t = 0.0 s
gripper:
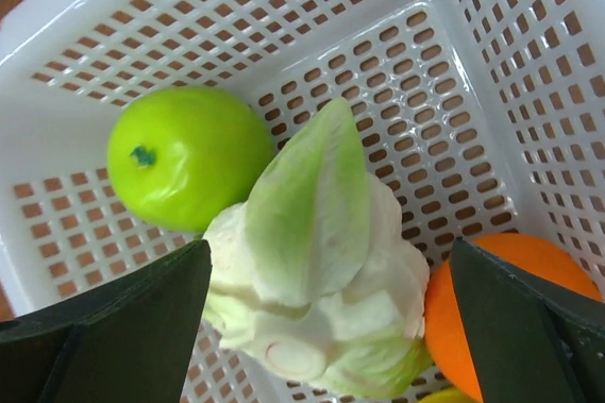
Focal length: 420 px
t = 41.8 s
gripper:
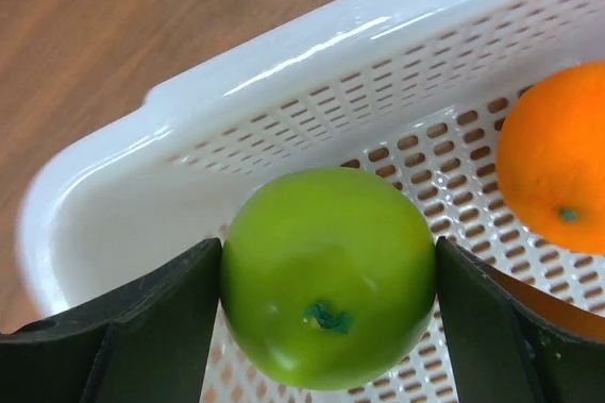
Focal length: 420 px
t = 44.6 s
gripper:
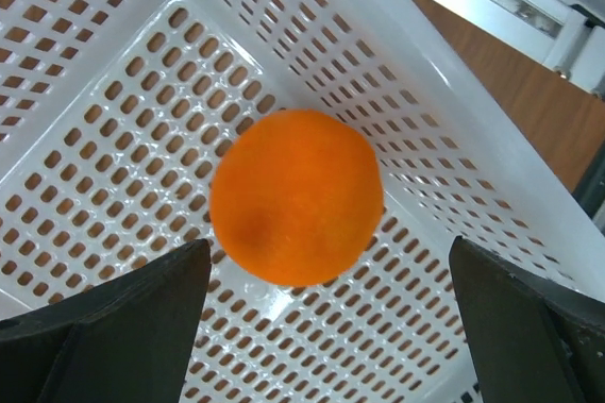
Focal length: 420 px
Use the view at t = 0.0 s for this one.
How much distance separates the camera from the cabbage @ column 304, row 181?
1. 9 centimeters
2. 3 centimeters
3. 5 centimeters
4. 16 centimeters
4
